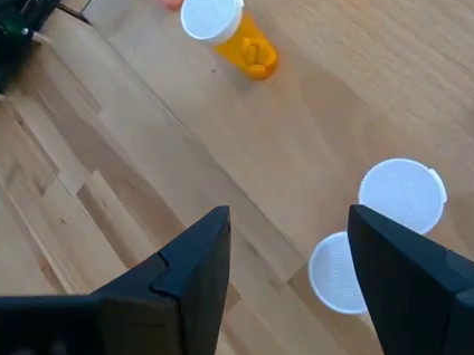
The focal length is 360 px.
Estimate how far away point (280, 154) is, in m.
0.197
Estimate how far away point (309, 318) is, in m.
0.326
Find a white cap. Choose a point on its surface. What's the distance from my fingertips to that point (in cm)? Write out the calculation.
Where the fingertips would meet: pixel (296, 219), depth ≈ 10.9 cm
White cap: pixel (212, 7), depth ≈ 14.9 cm
Forward = object depth - fingertip depth = 14.9 - 10.9 = 4.0 cm
Right of the fingertips ≈ -3.0 cm
Down from the fingertips ≈ -8.1 cm
Straight-line distance = √(forward² + right² + down²) = √(4.0² + (-3.0)² + (-8.1)²) = 9.5 cm
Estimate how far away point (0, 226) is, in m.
0.481
